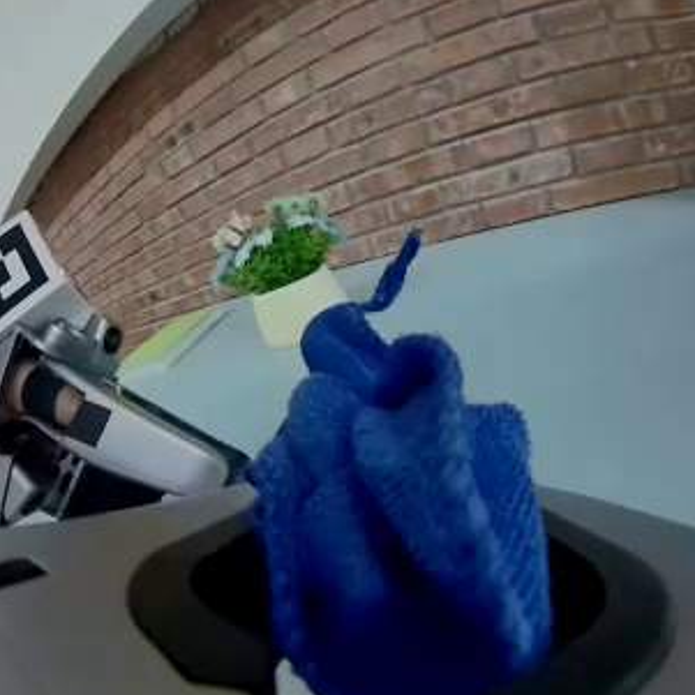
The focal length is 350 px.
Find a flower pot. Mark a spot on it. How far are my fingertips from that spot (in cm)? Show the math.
Where the fingertips would meet: at (378, 470), depth: about 10.7 cm
Flower pot: at (280, 312), depth: about 42.3 cm
Ahead = object depth - fingertip depth = 42.3 - 10.7 = 31.6 cm
Right of the fingertips: about -14.2 cm
Down from the fingertips: about -4.4 cm
Straight-line distance = sqrt(ahead^2 + right^2 + down^2) = sqrt(31.6^2 + (-14.2)^2 + (-4.4)^2) = 34.9 cm
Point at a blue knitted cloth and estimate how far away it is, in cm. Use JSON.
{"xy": [398, 516], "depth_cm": 6.7}
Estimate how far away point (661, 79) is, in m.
0.432
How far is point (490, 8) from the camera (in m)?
0.462
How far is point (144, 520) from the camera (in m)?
0.064
